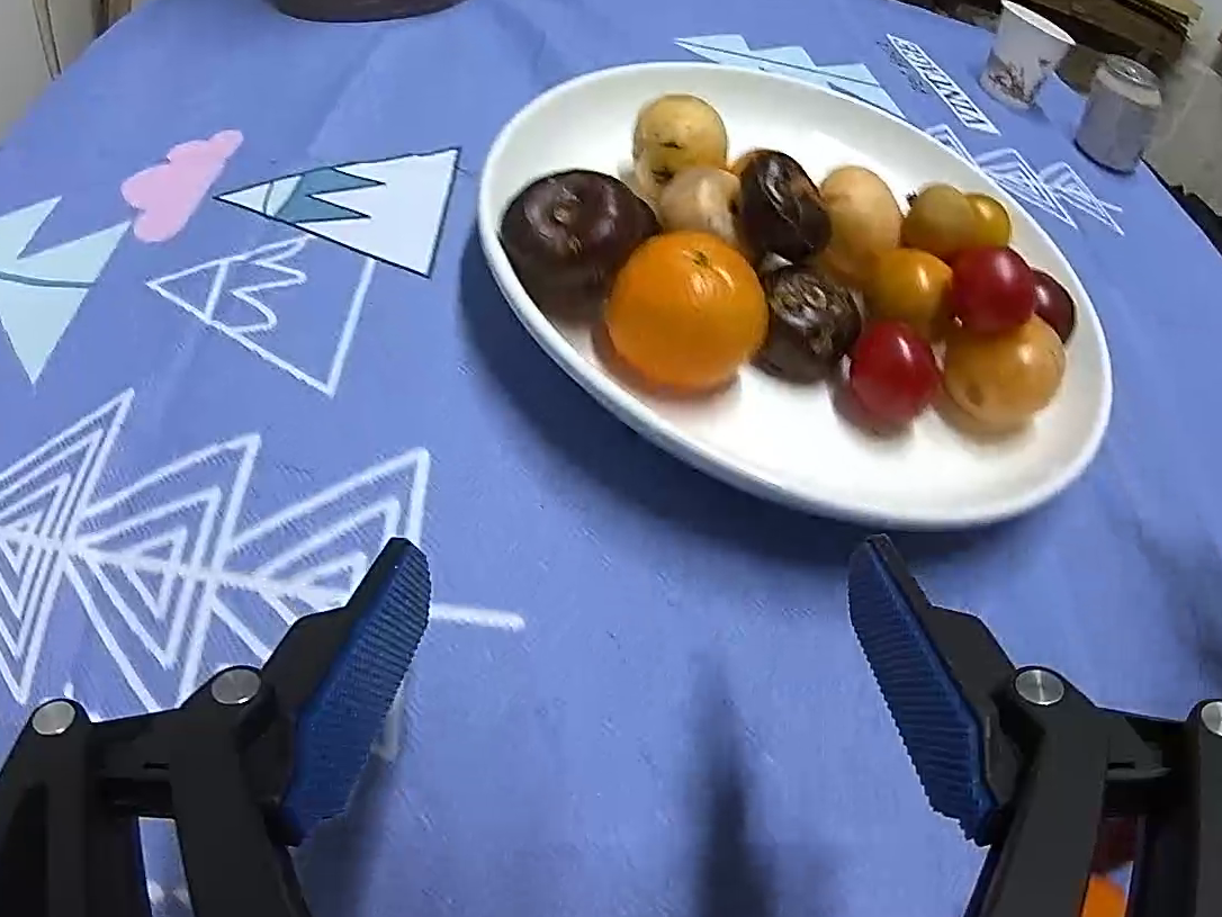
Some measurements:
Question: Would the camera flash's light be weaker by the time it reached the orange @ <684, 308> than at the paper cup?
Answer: no

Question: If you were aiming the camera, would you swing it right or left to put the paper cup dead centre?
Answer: right

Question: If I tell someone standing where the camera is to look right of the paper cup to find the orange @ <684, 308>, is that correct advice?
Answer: no

